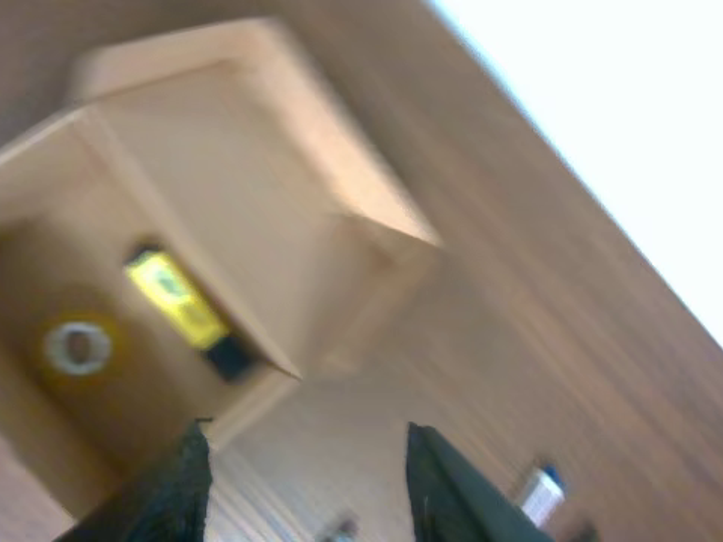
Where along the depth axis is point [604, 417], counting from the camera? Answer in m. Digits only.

0.458

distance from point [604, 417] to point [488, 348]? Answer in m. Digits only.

0.130

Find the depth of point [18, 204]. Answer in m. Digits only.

0.289

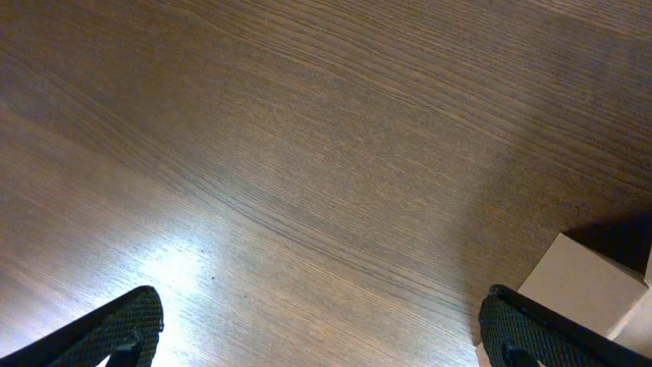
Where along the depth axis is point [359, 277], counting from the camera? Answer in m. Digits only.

0.326

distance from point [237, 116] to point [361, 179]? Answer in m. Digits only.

0.137

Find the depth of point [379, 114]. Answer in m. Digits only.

0.297

